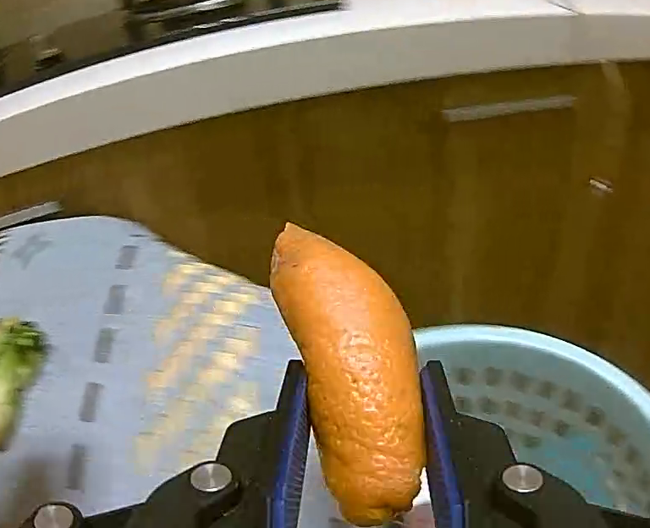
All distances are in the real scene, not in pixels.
Q: Please compute the straight-line distance between the spot at (x=611, y=257) and the spot at (x=166, y=111).
A: 56.2 centimetres
Q: How far into the scene is the spot at (x=282, y=155), counting from the camera?
A: 45.2 centimetres
Q: Is it the spot at (x=130, y=218) or the spot at (x=103, y=235) that's closer to the camera?
A: The spot at (x=103, y=235)
Q: how far away is the spot at (x=611, y=257) from the camera in this shot
A: 61.3 centimetres
Q: State how much farther from the camera the spot at (x=364, y=4) is than the spot at (x=374, y=393).
A: 35.8 centimetres
Q: distance camera the spot at (x=166, y=111)
A: 39.2 centimetres
